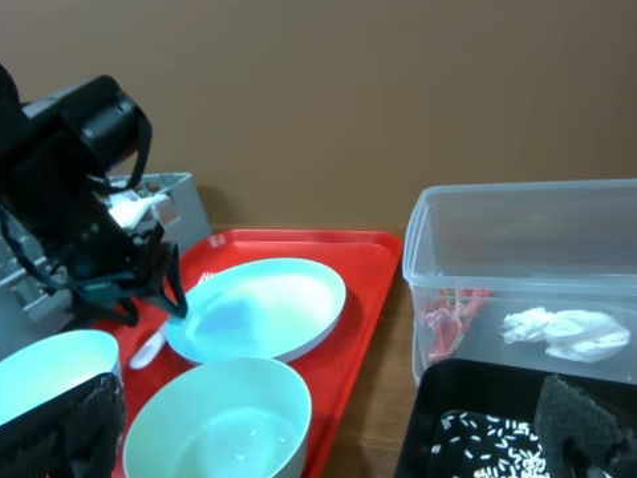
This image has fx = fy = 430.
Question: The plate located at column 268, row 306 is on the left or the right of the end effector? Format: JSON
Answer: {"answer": "left"}

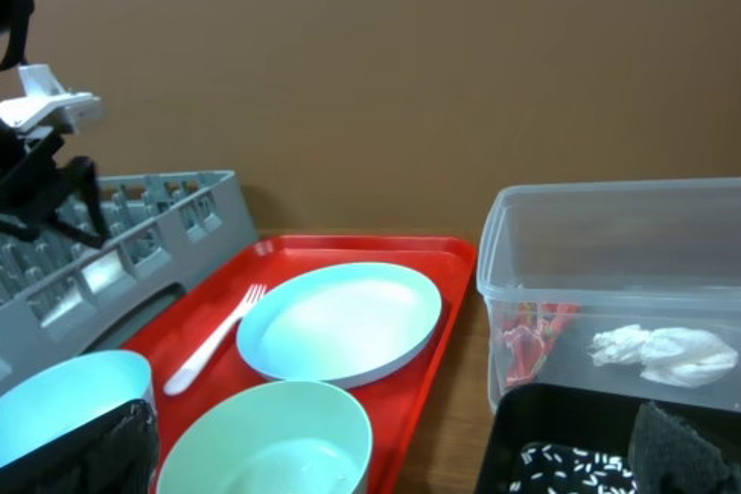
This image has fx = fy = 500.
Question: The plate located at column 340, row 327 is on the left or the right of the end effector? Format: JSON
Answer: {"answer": "left"}

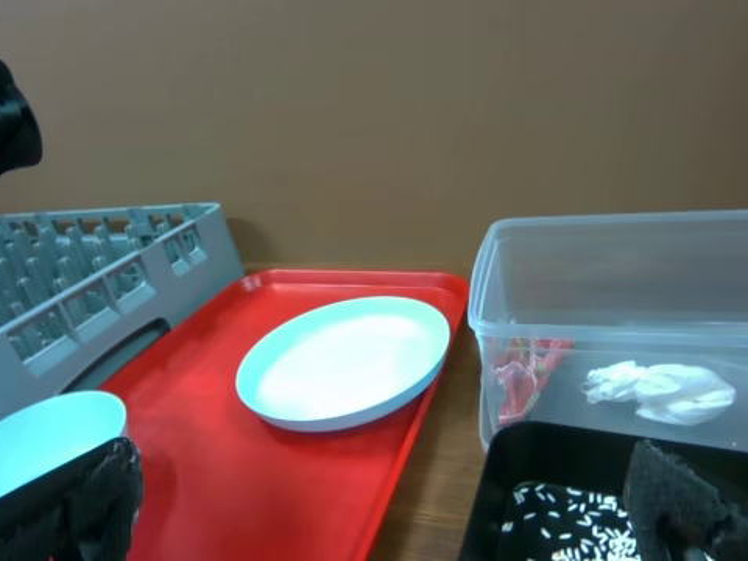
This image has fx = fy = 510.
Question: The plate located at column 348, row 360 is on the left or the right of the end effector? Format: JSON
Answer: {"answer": "left"}

